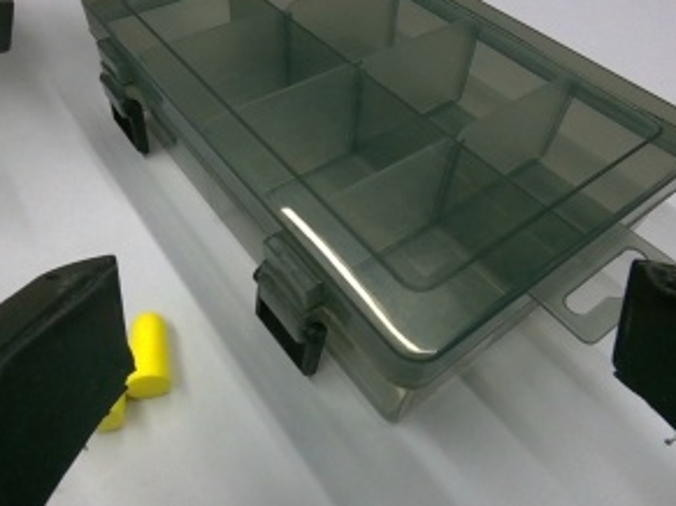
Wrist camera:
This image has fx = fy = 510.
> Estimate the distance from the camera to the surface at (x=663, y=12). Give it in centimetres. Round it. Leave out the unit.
30
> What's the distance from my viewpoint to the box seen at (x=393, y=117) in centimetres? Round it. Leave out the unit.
18
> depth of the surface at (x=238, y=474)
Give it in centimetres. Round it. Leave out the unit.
13
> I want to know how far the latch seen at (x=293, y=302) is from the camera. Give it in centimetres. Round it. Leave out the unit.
13
